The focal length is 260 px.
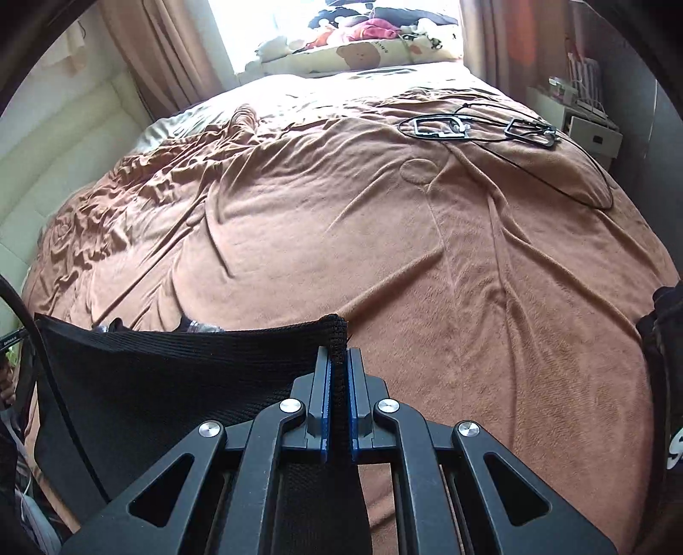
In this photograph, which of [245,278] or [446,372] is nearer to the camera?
[446,372]

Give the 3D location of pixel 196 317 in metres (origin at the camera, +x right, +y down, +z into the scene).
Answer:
(-0.166, 0.033, 0.290)

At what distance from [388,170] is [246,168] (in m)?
0.27

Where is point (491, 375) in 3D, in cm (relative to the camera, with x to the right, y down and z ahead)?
(13.1, 7.1, 19.4)

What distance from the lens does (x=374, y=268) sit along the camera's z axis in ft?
0.92

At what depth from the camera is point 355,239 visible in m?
0.31

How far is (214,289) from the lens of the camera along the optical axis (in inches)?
12.36

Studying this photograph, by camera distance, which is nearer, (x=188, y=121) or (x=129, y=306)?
(x=129, y=306)

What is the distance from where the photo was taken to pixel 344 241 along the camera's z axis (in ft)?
1.03

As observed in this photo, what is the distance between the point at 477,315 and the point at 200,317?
0.30 meters

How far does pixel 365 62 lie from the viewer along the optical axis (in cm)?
103.6

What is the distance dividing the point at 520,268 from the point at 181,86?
5.324 ft

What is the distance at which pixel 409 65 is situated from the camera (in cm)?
101.3

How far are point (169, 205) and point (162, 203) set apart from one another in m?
0.04

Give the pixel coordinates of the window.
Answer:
(255, 25)

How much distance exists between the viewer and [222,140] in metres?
0.64

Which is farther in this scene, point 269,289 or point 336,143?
point 336,143

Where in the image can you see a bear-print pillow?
(363, 56)

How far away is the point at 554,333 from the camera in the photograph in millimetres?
194
